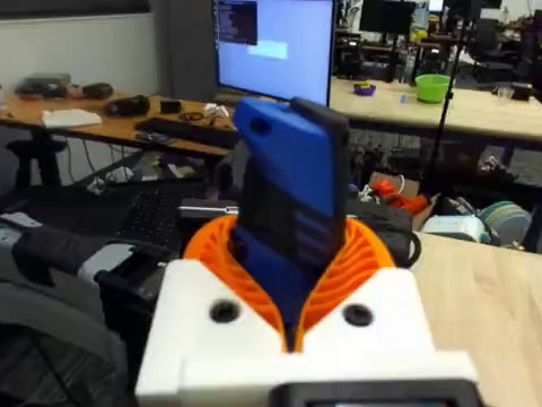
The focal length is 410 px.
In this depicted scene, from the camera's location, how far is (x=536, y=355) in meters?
0.594

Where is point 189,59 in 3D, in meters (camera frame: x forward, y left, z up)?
(4.289, 0.851, 1.502)

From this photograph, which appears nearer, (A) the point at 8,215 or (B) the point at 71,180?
(A) the point at 8,215

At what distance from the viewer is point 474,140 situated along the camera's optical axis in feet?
7.830

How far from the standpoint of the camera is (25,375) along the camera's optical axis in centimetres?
176.9

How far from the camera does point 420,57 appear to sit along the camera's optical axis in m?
3.511

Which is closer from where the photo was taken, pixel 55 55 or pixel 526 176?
pixel 55 55

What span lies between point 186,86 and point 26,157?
2532 mm

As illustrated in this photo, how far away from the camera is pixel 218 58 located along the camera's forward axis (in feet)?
6.515

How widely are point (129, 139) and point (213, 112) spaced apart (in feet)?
1.780

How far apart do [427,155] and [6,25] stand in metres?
2.961

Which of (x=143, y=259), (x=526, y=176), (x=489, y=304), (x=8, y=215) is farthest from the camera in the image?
(x=526, y=176)

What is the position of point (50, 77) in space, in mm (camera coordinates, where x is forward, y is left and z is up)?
(2627, 1402, 802)

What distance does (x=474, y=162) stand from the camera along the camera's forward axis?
9.105 ft

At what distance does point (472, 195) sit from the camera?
8.027 ft

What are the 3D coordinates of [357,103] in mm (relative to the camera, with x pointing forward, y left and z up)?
(2788, -587, 680)

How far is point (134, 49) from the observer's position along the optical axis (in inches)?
154.02

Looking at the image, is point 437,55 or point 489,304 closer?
point 489,304

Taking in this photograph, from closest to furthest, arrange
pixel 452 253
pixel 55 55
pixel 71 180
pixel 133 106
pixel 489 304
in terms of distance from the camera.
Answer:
pixel 489 304 → pixel 452 253 → pixel 133 106 → pixel 55 55 → pixel 71 180

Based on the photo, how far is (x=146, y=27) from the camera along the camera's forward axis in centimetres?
408.3

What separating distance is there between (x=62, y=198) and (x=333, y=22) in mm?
1523

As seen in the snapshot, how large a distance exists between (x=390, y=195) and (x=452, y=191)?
140.2 centimetres

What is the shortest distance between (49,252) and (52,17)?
312.4 cm
